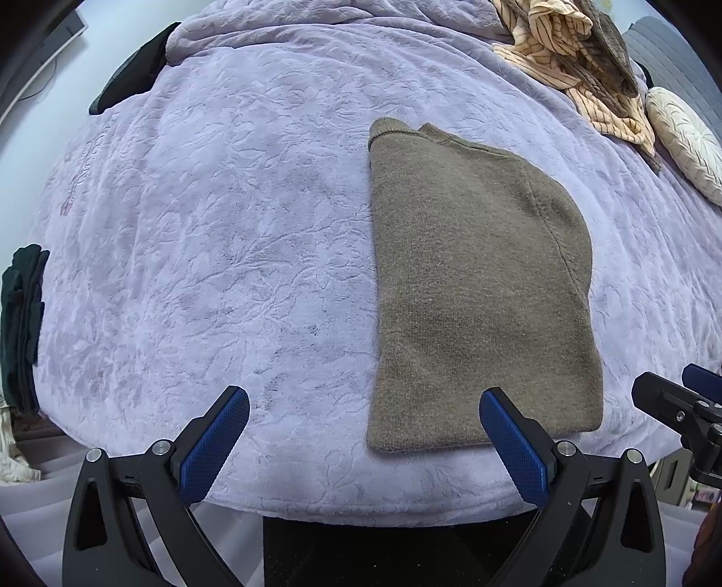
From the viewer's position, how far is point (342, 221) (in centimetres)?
23.3

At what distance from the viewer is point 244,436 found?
18.5cm

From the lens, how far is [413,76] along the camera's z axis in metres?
0.28

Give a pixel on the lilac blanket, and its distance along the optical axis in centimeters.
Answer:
(203, 235), 22.6 centimeters

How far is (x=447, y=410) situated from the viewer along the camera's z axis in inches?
6.96

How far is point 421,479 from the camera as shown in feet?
0.57

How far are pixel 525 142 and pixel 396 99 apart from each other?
17.6 centimetres

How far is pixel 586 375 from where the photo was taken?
17.7 cm

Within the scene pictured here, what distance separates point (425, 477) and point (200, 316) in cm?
22.3

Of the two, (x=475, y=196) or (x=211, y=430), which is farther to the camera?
(x=475, y=196)

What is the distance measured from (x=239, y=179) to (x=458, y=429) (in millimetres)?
297

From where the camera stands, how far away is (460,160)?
0.23 meters

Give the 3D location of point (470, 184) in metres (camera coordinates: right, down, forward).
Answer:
(0.096, -0.106, 0.216)

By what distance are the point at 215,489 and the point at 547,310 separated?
31.1 centimetres

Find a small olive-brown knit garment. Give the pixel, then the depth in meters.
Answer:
(479, 280), 0.183 meters

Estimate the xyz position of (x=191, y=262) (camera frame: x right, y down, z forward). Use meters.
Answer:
(-0.159, -0.039, 0.219)

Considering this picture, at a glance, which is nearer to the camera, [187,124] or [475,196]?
[475,196]

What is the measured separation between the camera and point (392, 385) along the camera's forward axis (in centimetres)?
17.8

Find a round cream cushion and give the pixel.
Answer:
[686,136]

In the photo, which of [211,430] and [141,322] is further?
[141,322]
